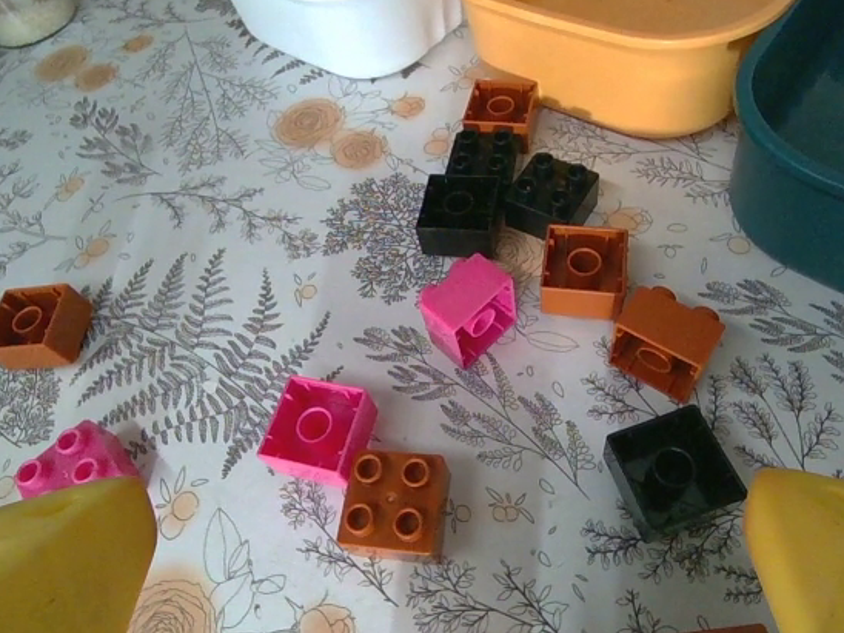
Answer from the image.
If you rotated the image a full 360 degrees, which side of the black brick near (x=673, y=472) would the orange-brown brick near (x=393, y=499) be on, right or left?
Left
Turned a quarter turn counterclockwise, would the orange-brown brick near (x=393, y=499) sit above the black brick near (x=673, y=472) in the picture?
No
